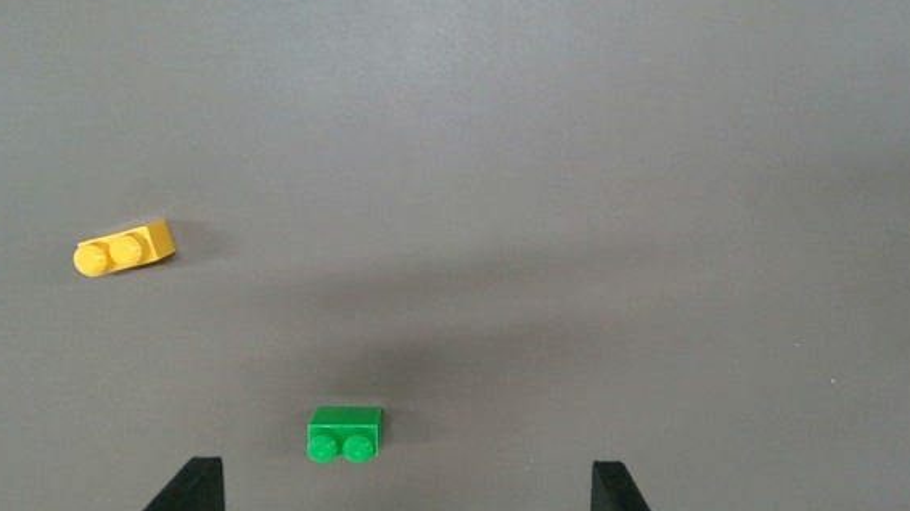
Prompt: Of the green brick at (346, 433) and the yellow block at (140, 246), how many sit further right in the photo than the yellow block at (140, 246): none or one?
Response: One

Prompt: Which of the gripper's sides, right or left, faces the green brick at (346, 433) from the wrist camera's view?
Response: Left

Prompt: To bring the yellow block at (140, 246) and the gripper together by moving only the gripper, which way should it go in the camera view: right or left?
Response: Left

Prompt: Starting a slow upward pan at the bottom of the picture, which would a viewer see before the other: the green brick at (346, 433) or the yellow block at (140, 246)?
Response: The green brick

